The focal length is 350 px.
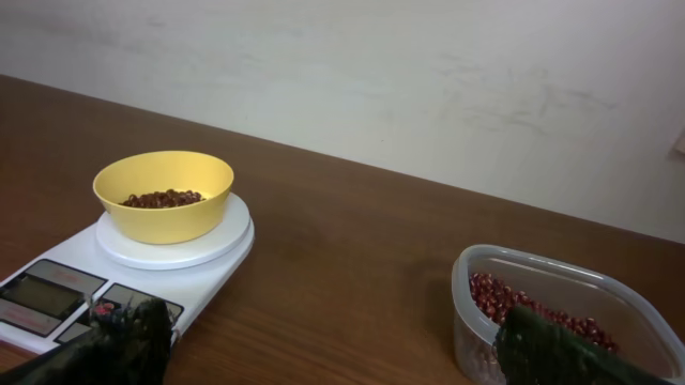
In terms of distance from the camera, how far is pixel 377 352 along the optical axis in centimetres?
29.3

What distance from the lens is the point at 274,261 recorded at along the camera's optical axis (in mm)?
373

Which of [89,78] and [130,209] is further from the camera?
[89,78]

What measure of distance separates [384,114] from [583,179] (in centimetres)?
33.5

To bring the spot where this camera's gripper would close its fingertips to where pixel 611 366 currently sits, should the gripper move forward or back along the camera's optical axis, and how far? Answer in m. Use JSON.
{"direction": "back", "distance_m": 0.034}

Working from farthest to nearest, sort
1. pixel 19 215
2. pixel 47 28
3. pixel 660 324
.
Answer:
pixel 47 28, pixel 19 215, pixel 660 324

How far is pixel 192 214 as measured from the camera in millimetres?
298

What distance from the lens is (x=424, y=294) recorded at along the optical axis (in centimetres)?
36.3

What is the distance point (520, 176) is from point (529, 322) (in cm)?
55.8

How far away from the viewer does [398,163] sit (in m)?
0.622

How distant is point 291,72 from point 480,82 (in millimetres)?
309

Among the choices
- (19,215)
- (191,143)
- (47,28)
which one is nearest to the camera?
(19,215)

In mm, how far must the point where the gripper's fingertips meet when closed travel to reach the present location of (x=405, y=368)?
224

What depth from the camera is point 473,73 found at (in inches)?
20.75

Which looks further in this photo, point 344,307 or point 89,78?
point 89,78

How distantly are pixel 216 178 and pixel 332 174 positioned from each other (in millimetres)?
242

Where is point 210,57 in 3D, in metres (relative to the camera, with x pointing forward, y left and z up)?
(0.629, 0.235, 0.245)

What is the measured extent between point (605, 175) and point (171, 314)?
624mm

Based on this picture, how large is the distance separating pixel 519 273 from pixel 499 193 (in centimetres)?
30.8

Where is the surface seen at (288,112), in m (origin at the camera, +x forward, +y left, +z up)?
(0.636, 0.093, 0.145)

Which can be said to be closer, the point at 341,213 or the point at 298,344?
the point at 298,344

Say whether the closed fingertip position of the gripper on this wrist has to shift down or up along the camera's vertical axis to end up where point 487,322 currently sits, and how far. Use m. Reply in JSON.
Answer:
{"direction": "down", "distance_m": 0.056}

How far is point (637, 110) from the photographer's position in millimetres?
493

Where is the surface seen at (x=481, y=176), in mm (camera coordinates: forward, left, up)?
(593, -242, 26)

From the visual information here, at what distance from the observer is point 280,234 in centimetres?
41.5

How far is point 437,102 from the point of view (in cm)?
56.0

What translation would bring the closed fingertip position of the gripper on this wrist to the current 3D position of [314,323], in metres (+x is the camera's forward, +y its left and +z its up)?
(0.215, 0.022, -0.082)
